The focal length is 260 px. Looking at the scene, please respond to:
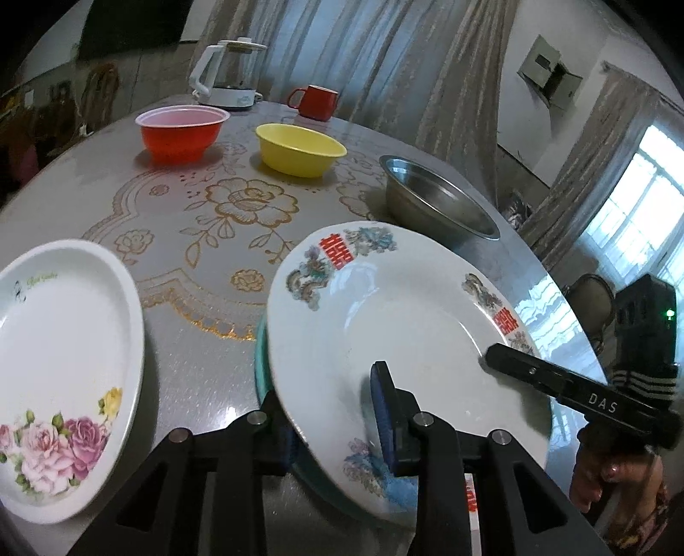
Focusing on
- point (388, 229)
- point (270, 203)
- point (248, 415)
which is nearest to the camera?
point (248, 415)

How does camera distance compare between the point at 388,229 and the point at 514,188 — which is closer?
the point at 388,229

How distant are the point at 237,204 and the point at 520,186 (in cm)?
297.6

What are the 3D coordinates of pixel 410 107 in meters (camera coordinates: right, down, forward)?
(0.471, -1.281, 1.374)

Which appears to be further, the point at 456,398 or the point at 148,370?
the point at 456,398

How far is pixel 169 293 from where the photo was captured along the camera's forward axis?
0.438 ft

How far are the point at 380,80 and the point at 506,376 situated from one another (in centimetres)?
186.5

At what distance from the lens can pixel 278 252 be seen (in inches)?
7.47

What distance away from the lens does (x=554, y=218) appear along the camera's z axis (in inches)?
66.86

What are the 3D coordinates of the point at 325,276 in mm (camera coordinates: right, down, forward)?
(-8, -12, 143)

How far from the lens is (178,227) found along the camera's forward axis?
16.9 cm

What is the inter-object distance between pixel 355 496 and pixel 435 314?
0.142 meters

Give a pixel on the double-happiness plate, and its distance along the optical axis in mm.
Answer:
[398,317], 169 mm

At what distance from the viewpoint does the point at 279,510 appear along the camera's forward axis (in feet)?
0.279

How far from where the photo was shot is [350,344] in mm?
140

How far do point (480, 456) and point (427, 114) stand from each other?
6.270 ft

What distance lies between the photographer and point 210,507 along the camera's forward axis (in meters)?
0.075

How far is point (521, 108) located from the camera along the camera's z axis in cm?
147.9
